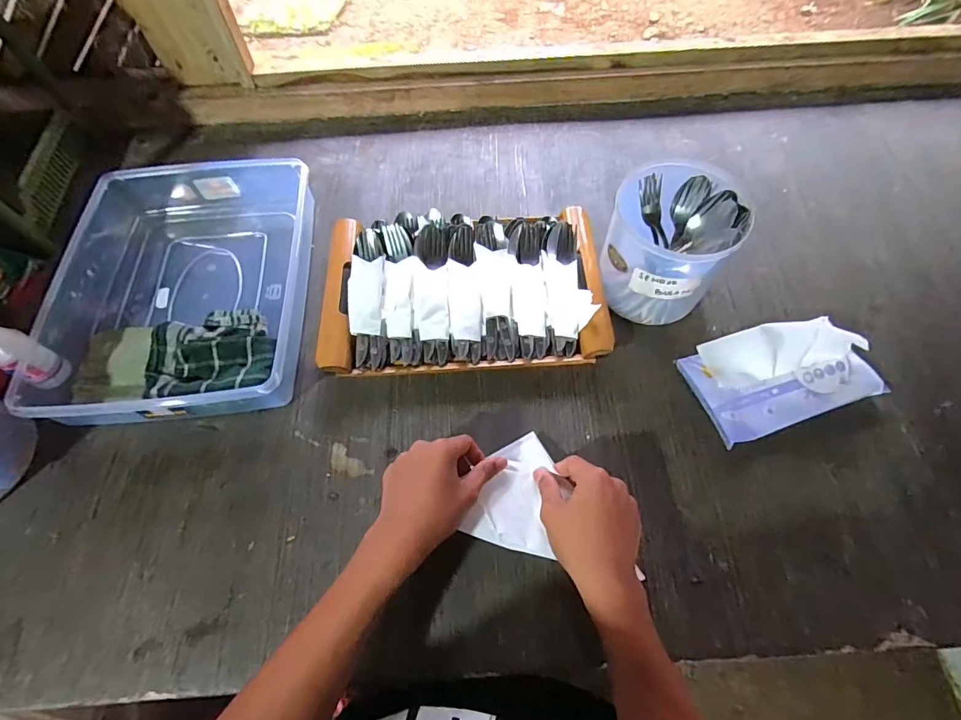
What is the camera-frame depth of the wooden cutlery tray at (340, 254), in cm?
56.2
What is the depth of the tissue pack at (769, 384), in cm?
50.0
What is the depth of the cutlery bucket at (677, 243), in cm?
53.4
